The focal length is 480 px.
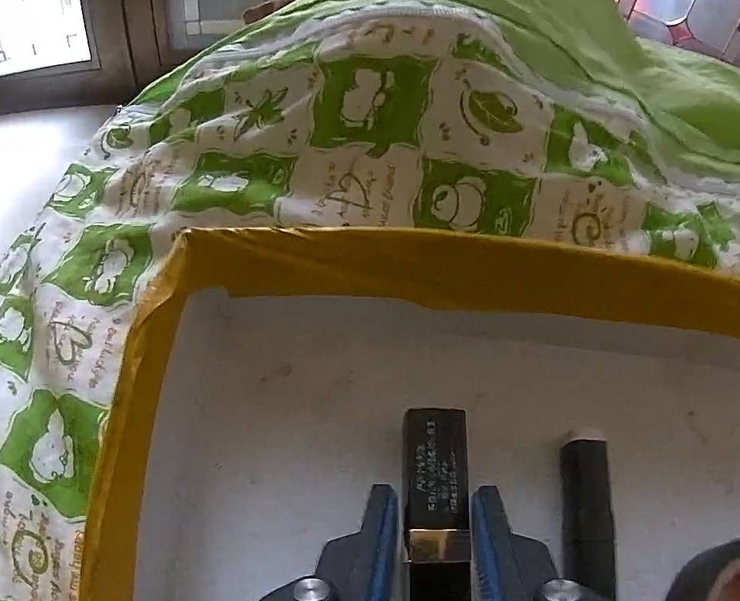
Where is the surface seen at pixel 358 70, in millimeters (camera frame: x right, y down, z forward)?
(-7, -90, 170)

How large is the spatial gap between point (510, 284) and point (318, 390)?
0.066 metres

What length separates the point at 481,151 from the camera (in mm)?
172

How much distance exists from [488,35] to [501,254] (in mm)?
103

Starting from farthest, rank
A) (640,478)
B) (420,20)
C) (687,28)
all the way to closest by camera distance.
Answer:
(687,28) → (420,20) → (640,478)

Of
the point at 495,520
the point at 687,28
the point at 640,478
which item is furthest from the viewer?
the point at 687,28

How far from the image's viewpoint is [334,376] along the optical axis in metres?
0.146

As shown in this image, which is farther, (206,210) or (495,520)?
(206,210)

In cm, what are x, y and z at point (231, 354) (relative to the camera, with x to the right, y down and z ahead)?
(-4.3, 1.6, 14.3)

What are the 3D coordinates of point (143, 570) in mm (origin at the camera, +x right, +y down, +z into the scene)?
(-59, 63, 94)

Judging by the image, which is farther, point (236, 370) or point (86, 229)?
point (86, 229)

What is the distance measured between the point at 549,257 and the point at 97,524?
0.132 metres

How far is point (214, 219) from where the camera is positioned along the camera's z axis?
16.8 cm

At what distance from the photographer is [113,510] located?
0.287 ft

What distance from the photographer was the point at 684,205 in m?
0.185

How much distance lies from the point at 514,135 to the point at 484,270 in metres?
0.071

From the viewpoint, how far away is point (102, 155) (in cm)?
21.3

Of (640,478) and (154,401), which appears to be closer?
(154,401)

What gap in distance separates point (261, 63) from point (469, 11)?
0.088 meters

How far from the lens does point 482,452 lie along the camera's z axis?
136 mm

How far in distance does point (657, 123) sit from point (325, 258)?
0.757 ft

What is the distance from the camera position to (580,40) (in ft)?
0.730

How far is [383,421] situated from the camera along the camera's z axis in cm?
14.0
